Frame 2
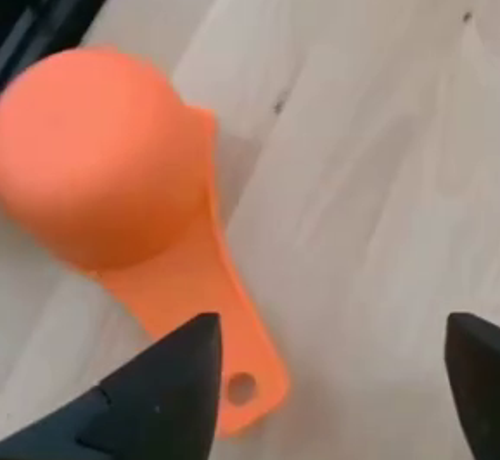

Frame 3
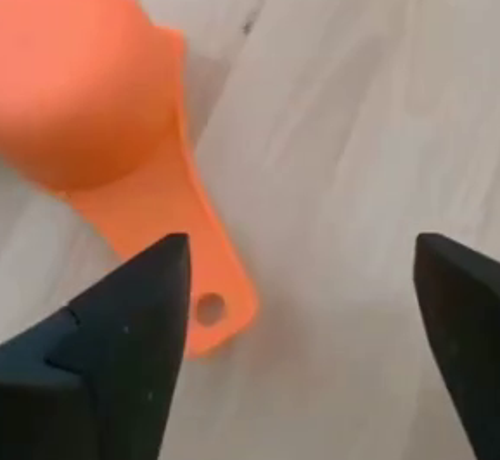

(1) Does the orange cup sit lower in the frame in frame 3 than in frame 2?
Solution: no
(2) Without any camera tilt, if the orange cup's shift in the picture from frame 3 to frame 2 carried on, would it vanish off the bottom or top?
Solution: bottom
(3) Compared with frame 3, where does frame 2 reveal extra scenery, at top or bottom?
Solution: top
